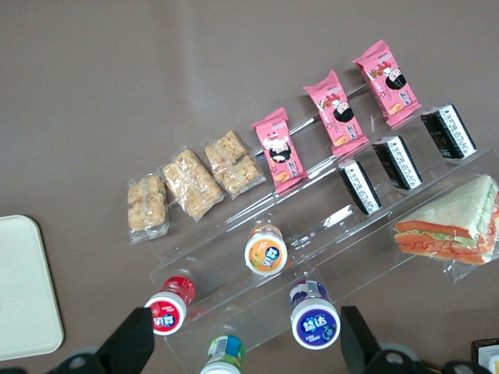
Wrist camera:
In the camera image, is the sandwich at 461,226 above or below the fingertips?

above

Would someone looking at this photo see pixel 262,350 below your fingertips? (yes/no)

yes

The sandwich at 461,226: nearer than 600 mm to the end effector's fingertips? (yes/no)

yes

